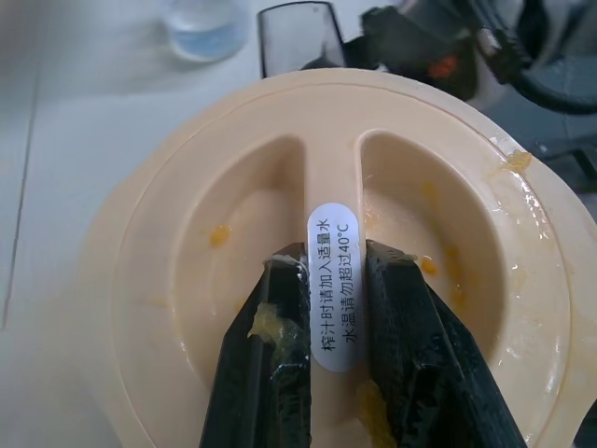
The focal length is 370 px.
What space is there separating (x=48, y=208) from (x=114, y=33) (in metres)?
0.20

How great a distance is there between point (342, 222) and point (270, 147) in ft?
0.12

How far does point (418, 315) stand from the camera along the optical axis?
0.07m

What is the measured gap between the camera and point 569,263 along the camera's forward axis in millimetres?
97

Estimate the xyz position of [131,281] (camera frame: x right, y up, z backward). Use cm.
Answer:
(-4.7, -1.5, -10.2)

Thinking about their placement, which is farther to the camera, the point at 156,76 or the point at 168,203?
the point at 156,76

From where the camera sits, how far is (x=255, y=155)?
115 millimetres

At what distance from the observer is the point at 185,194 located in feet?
0.36

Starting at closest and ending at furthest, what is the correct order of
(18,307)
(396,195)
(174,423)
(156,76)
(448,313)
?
(448,313) → (174,423) → (396,195) → (18,307) → (156,76)

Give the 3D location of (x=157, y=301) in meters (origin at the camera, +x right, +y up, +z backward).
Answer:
(-0.039, -0.021, -0.100)

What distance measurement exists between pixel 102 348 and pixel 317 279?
6.1cm

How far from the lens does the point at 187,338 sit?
9.8 cm

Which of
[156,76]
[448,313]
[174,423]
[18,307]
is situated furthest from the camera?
[156,76]

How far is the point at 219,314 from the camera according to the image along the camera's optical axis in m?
0.11

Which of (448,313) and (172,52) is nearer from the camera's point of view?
(448,313)

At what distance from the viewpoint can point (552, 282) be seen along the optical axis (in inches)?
3.77

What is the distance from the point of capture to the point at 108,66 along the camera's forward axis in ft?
1.16

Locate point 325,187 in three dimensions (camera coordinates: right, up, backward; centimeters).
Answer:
(0.7, 1.1, -10.3)

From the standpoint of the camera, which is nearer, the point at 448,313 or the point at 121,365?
the point at 448,313

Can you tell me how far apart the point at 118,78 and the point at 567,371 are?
0.39 m

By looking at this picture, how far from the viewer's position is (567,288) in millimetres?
95

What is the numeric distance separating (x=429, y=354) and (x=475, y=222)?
0.197 ft
